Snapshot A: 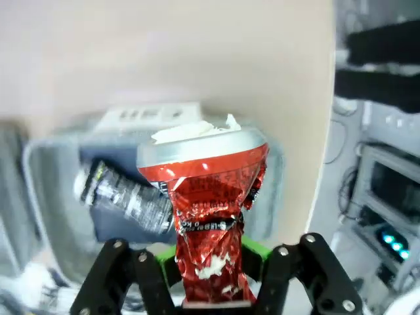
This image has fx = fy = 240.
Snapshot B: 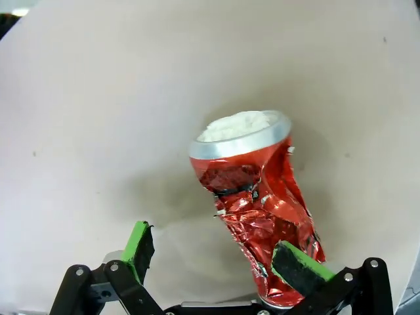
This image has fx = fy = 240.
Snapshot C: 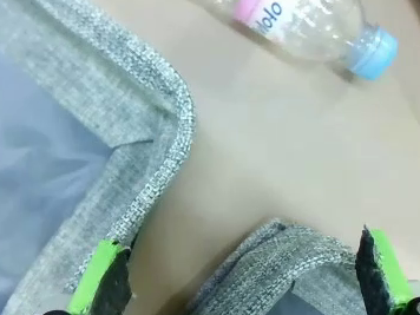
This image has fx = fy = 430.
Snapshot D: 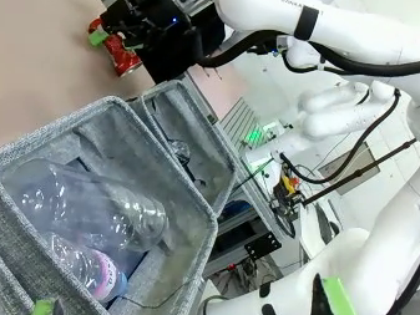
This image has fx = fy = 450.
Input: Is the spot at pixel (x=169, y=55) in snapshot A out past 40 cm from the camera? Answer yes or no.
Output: No
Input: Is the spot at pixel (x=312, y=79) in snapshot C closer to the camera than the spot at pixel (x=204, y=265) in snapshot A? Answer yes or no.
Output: No
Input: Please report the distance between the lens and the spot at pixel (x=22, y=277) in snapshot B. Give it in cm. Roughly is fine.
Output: 22
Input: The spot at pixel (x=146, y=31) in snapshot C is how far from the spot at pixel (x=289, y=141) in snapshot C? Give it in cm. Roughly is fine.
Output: 11
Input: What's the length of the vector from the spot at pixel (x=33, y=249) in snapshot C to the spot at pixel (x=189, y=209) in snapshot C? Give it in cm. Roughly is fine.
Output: 10
